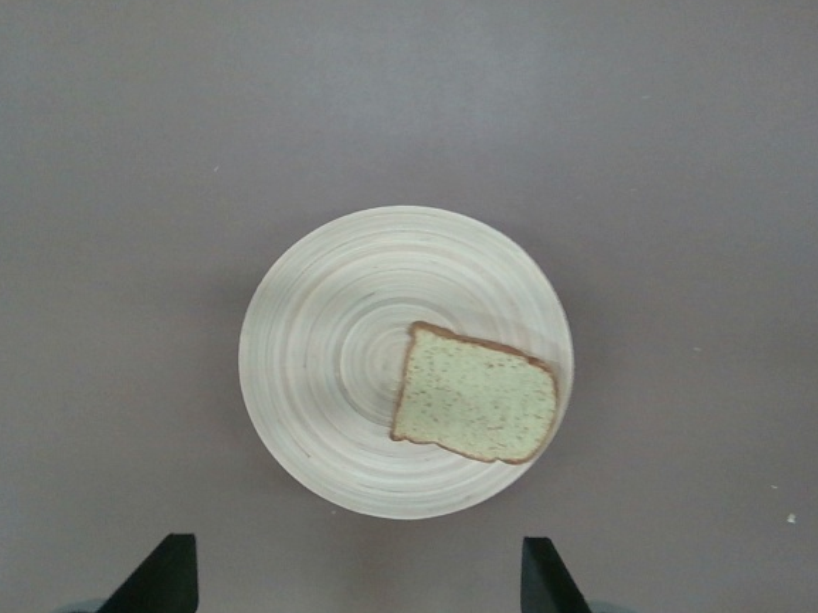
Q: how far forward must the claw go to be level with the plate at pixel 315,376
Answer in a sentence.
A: The plate at pixel 315,376 is 352 millimeters ahead.
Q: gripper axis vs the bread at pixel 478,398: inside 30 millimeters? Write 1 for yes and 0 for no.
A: 0
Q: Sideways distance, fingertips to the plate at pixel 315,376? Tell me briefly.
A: 67 millimeters to the left or so.
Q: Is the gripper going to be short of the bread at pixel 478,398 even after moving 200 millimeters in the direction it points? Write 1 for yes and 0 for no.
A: 1
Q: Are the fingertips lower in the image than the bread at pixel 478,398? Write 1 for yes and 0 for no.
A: 1.
